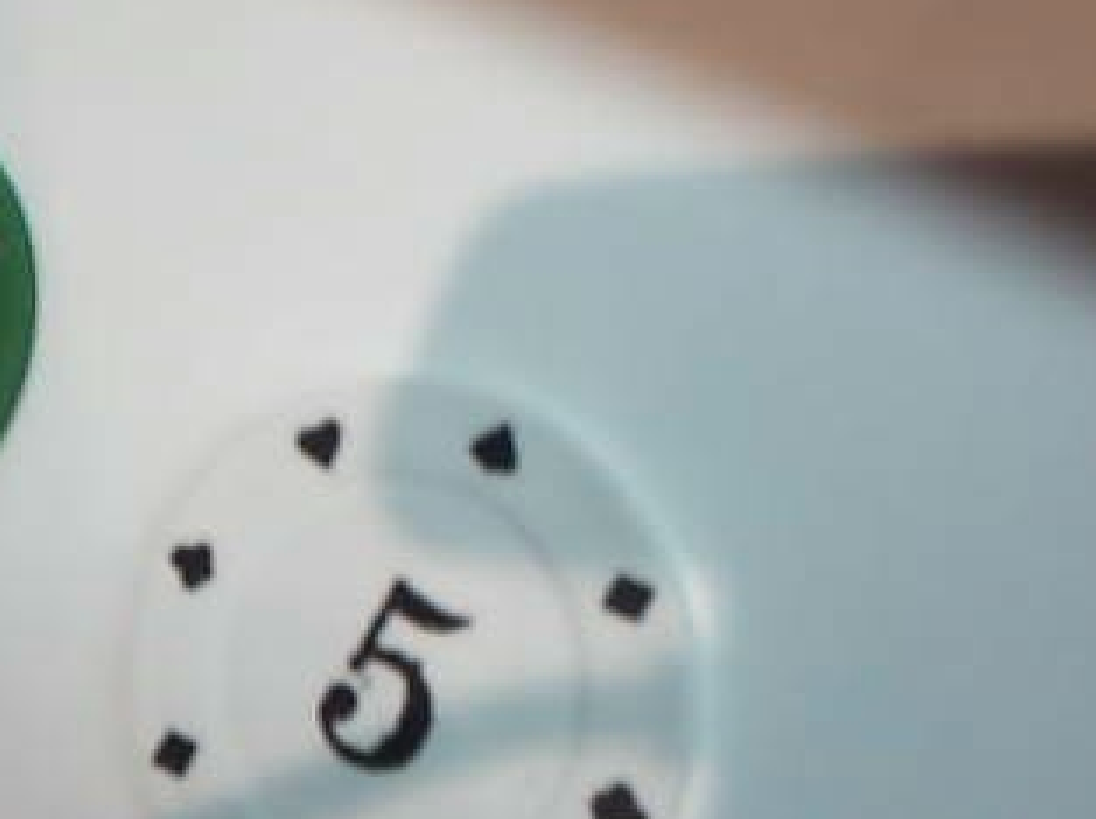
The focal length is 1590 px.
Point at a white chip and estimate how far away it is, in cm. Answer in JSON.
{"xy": [414, 628], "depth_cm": 10.4}
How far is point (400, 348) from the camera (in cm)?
10.8
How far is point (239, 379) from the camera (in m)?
0.112
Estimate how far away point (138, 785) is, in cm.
11.0
